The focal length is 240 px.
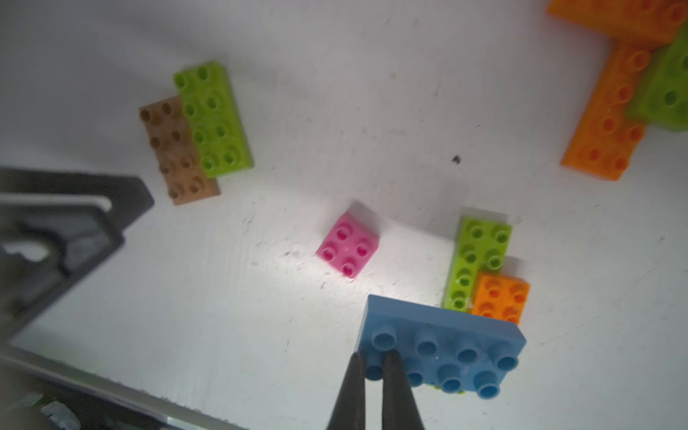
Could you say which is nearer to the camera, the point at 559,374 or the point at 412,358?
the point at 412,358

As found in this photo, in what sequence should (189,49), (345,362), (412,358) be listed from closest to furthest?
1. (412,358)
2. (189,49)
3. (345,362)

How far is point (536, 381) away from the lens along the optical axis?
0.188m

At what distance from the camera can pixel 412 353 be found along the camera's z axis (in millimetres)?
87

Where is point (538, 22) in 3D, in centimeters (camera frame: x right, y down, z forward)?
(10.7, -10.5, 13.7)

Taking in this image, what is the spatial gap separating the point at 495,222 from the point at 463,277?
4.0 cm

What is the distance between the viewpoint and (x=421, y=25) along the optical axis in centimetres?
14.1

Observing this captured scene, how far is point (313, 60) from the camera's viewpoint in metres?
0.149

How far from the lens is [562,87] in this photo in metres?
0.143

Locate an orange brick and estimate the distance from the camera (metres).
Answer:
(501,298), 0.161 metres

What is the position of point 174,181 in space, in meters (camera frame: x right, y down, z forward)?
(-0.127, -0.026, 0.173)

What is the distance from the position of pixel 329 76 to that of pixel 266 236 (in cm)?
11.2

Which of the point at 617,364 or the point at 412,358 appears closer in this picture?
the point at 412,358

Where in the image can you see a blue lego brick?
(447, 346)

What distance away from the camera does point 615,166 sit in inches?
5.71

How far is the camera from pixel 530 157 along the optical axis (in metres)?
0.152

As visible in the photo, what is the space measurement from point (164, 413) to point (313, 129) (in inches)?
11.04

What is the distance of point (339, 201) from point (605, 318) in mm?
207

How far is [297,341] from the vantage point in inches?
7.86

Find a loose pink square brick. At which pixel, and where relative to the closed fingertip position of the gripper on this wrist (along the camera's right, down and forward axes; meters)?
(348, 245), offset (-0.006, -0.035, 0.064)
